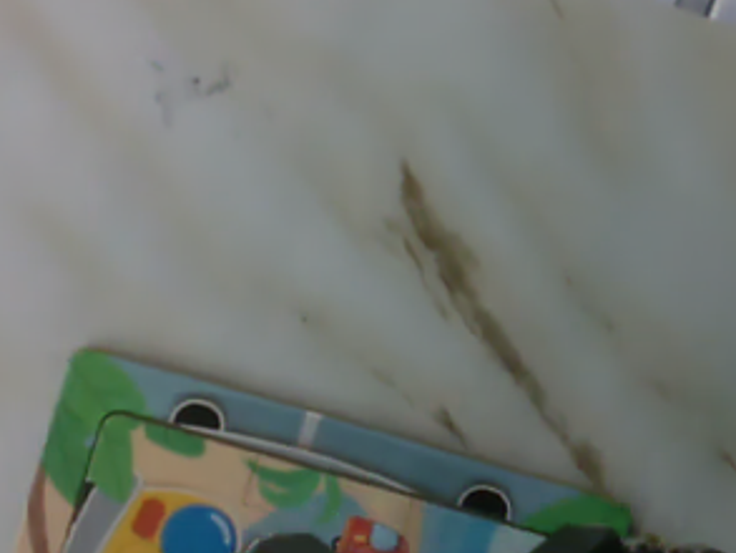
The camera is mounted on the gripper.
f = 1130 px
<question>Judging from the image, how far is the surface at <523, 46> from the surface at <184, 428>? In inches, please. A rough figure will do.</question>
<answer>5 in</answer>
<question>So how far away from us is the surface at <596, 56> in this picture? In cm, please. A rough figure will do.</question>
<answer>28 cm</answer>
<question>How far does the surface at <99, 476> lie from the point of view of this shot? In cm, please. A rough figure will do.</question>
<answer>29 cm</answer>
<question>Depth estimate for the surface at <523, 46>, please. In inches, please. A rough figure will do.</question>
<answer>11 in</answer>
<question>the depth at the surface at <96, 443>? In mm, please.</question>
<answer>294 mm</answer>
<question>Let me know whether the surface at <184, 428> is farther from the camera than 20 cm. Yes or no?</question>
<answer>yes</answer>
